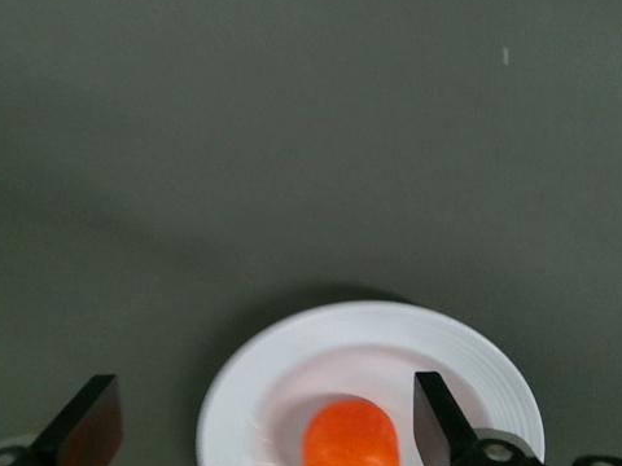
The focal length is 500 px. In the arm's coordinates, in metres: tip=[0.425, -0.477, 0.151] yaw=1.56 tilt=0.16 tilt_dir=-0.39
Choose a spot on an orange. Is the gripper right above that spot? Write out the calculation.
Orange: at (351, 458)
Going straight down, the gripper lands at: (299, 255)
Offset right in the picture ≈ 0.032 m
Offset up in the picture ≈ -0.103 m
Picture right, in the arm's axes = (cos(yaw), sin(yaw)) = (cos(1.56), sin(1.56)) = (0.011, 1.000)
Picture up, in the arm's axes = (-sin(yaw), cos(yaw)) = (-1.000, 0.011)
Move = offset right × picture right + offset up × picture up = 0.032 × (0.011, 1.000) + (-0.103) × (-1.000, 0.011) = (0.103, 0.031) m
Target = tip + move = (0.425, -0.477) + (0.103, 0.031) = (0.528, -0.446) m
Distance to move = √(0.103² + 0.031²) = 0.108 m
Lined up (within 0.02 m)? 0.108 ≥ 0.02, so no
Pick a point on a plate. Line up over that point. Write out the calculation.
Plate: at (254, 390)
Going straight down, the gripper lands at: (299, 255)
Offset right in the picture ≈ -0.027 m
Offset up in the picture ≈ -0.078 m
Picture right, in the arm's axes = (cos(yaw), sin(yaw)) = (cos(1.56), sin(1.56)) = (0.011, 1.000)
Picture up, in the arm's axes = (-sin(yaw), cos(yaw)) = (-1.000, 0.011)
Move = offset right × picture right + offset up × picture up = -0.027 × (0.011, 1.000) + (-0.078) × (-1.000, 0.011) = (0.078, -0.028) m
Target = tip + move = (0.425, -0.477) + (0.078, -0.028) = (0.503, -0.505) m
Distance to move = √(0.078² + (-0.028)²) = 0.083 m
Lined up before moving (within 0.02 m)? 0.083 ≥ 0.02, so no
